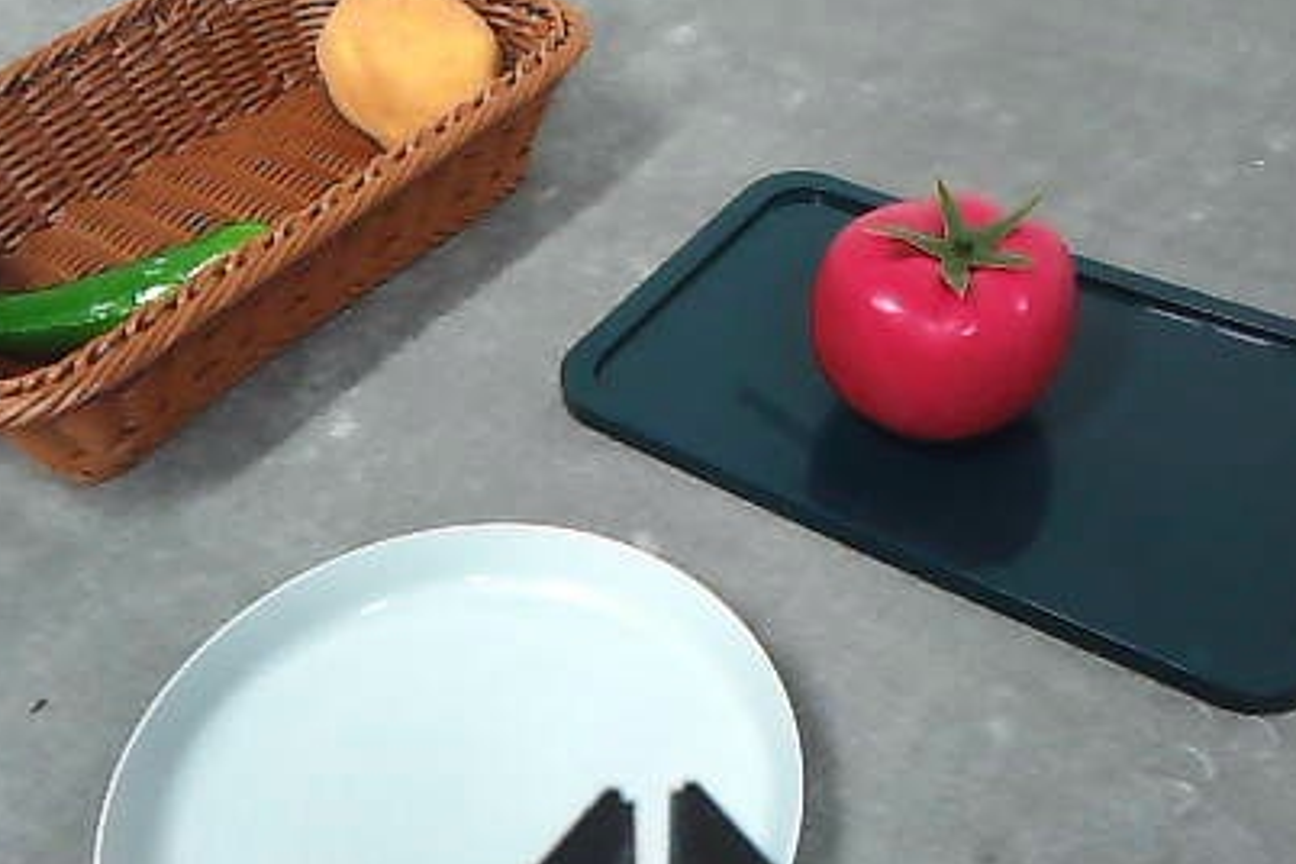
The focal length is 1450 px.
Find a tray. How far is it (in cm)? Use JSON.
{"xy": [1200, 494], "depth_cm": 45.2}
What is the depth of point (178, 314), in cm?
46.3
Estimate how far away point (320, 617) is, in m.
0.436
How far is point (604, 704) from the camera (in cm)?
41.3
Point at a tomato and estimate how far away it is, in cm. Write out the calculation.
Position in the image: (942, 311)
Opposite edges: (827, 256), (1055, 370)
Size in the image = √((1055 - 827)² + (370 - 256)²) = 255 px
Actual size ≈ 7.8 cm
Depth = focal length · actual size / size in the image = 1450 · 7.8 / 255 = 44.4 cm
